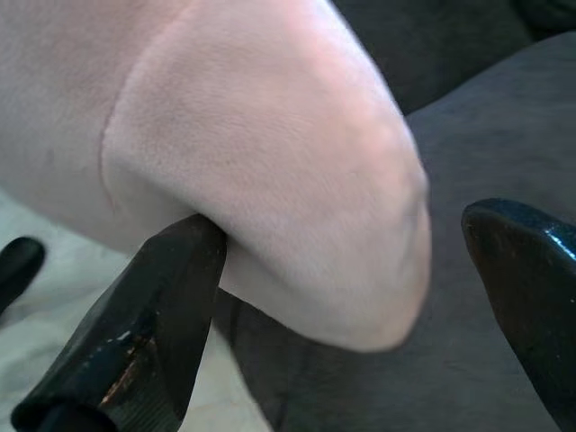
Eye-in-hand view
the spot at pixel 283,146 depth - 0.079 m
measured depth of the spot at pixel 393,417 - 0.186 m
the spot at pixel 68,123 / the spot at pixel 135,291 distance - 0.048 m
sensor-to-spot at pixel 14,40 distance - 0.077 m
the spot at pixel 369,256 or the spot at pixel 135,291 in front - The spot at pixel 135,291
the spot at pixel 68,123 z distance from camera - 0.085 m
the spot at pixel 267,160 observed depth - 0.079 m
